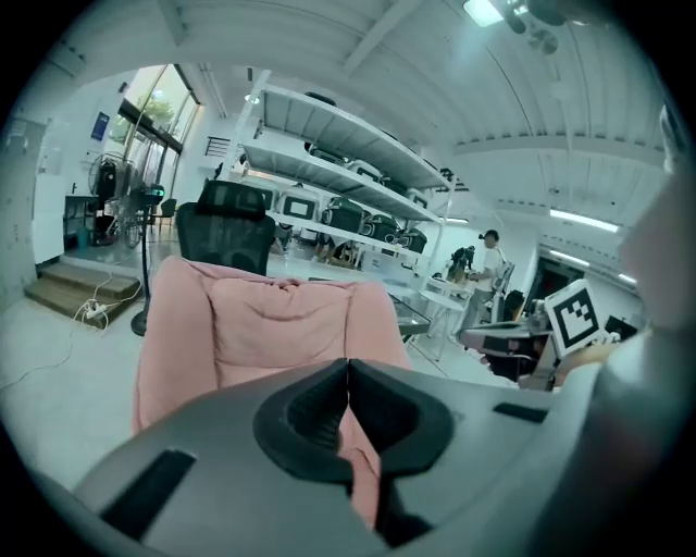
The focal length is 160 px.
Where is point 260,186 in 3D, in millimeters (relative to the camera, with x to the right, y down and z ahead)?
(-628, -661, 1031)

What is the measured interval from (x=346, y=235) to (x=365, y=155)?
0.99m

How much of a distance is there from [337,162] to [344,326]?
1.31 meters

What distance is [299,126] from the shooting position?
1142mm

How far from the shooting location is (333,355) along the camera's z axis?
457 millimetres

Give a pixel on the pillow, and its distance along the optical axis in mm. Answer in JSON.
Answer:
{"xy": [273, 316], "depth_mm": 372}

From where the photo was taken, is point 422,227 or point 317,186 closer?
point 317,186

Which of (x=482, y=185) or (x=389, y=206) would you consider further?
(x=482, y=185)

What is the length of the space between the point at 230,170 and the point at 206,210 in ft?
1.12

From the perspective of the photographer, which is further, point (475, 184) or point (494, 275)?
point (475, 184)

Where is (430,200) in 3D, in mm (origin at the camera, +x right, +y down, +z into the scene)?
(1074, -985, 1876)

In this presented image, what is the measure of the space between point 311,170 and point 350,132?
48.3 centimetres

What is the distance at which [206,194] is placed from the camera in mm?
591

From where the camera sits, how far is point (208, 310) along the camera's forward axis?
305 millimetres

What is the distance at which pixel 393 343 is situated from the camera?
45.6 cm

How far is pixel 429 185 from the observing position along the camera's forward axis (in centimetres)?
170.0

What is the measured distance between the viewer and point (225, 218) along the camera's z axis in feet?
2.37

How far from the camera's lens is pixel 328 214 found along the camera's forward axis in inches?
51.58
